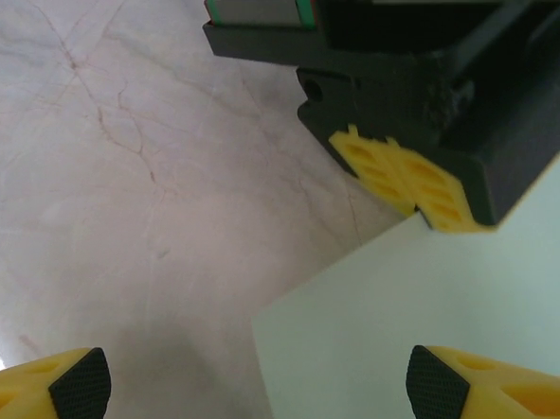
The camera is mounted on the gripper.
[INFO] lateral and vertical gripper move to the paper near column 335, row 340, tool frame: right 0.029 m; down 0.027 m
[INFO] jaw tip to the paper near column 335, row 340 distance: 0.055 m
